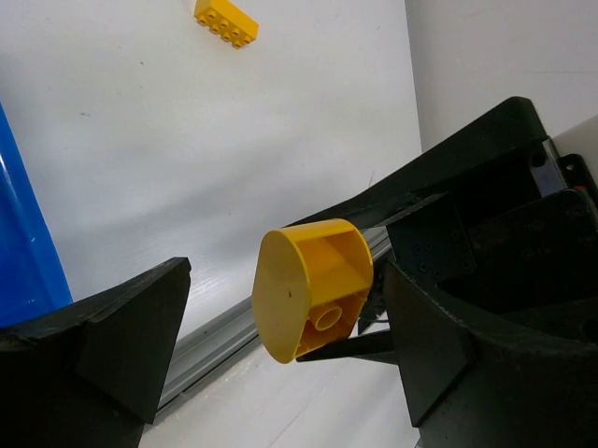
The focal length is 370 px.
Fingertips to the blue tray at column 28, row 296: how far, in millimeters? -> 244 mm.
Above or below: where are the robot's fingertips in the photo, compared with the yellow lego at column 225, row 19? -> Below.
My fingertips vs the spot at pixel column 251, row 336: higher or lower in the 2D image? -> Higher.
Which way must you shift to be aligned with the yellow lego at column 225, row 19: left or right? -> Left.
